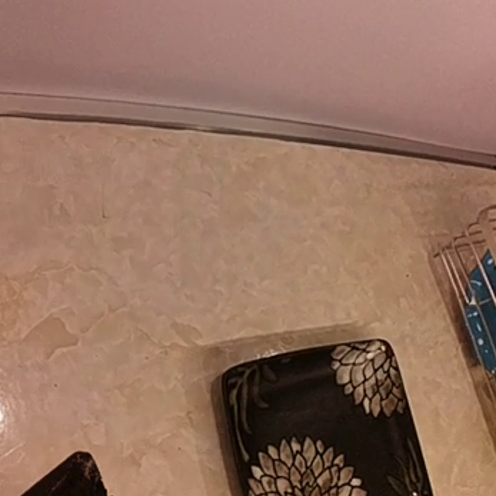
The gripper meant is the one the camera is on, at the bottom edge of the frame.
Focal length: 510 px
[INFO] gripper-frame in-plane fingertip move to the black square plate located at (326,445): Right: 1.4 cm and down: 26.8 cm
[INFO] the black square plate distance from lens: 42.1 cm
